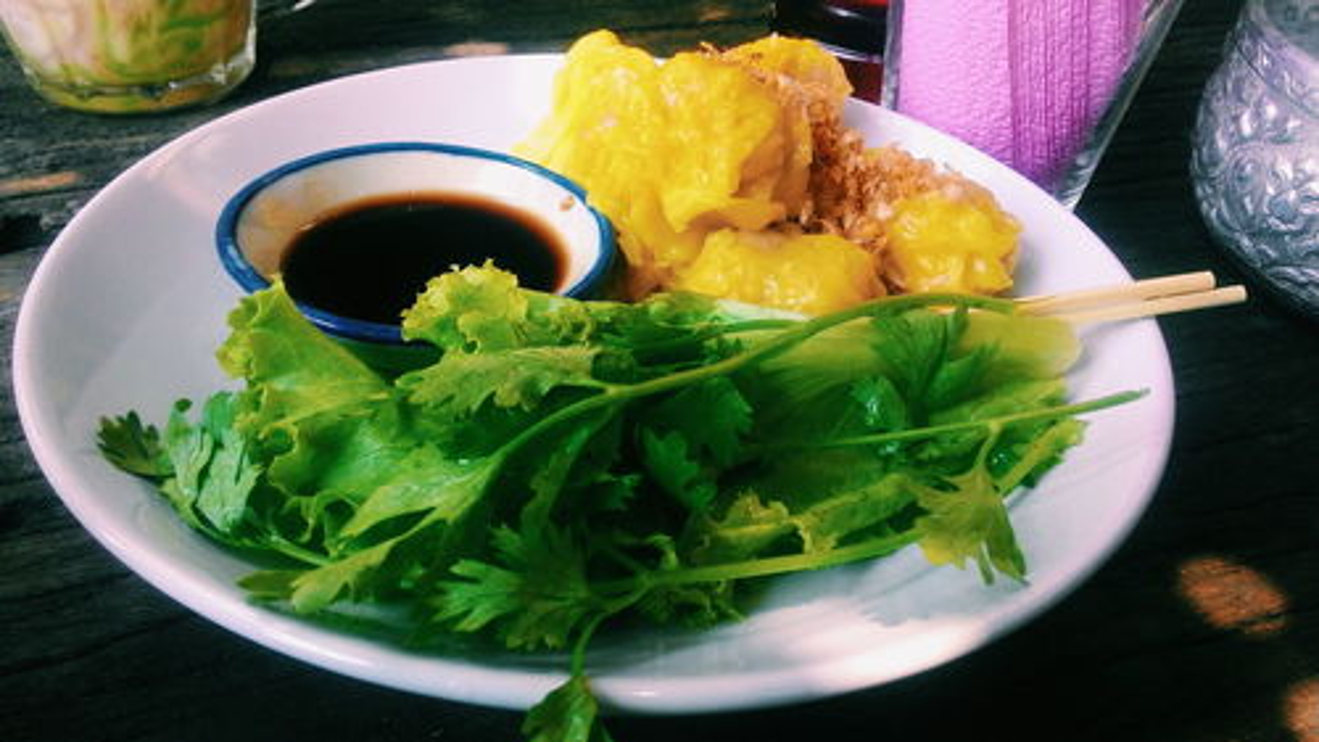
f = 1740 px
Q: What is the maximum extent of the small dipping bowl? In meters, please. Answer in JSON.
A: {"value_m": 0.083}
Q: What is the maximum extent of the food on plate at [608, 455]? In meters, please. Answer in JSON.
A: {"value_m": 0.165}
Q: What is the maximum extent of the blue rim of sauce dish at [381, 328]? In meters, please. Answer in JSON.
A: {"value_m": 0.076}
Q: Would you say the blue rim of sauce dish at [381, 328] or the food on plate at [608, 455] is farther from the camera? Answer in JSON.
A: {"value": "blue rim of sauce dish"}
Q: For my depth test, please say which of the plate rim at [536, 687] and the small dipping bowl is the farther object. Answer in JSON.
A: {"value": "small dipping bowl"}
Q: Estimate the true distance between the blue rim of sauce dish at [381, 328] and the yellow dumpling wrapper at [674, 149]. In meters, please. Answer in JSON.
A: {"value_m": 0.076}
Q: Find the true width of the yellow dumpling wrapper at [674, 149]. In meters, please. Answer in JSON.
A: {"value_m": 0.052}
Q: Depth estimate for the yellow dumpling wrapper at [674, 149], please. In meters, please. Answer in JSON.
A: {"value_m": 0.360}
